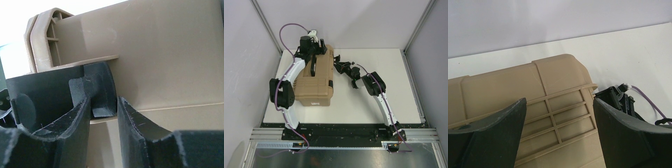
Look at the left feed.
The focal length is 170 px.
Taking depth into account, the tan hinge lug at (45, 40) and point (186, 84) are 13.6 cm apart.
In this photo, of point (222, 151) and point (186, 84), the one closer to the camera is point (222, 151).
By my estimate, the tan hinge lug at (45, 40) is 16.0 cm from the camera.
Relative to the camera, the black latch at (97, 82) sits at a depth of 14.6 cm.
